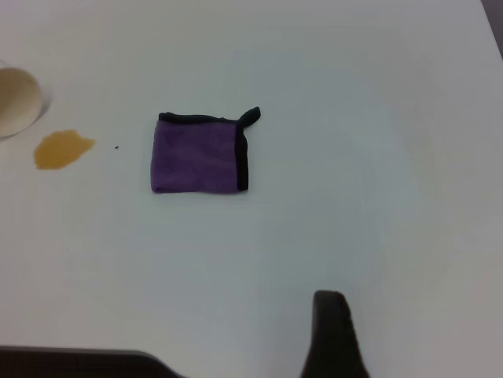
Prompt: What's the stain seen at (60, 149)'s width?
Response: 6.3cm

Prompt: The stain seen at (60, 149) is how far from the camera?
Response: 58.9cm

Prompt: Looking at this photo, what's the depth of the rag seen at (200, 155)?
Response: 57.0cm

